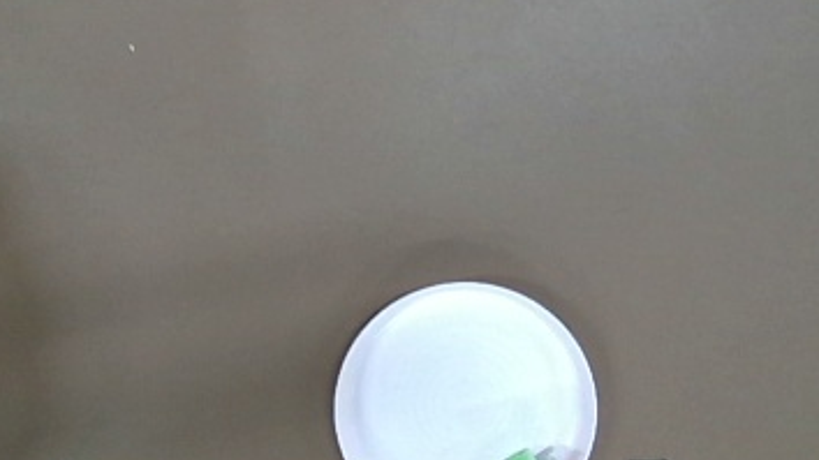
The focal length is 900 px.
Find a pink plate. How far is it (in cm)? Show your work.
Pixel: (443, 382)
Endpoints: (334, 411), (595, 411)
Size in pixels = 595 − 334 = 261 px
Real size ≈ 18.4 cm
Distance from the camera = focal length × real size ÷ size in pixels = 900 × 18.4 ÷ 261 = 63.4 cm
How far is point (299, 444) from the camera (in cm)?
64.9
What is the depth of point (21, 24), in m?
0.639
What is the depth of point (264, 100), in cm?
63.7
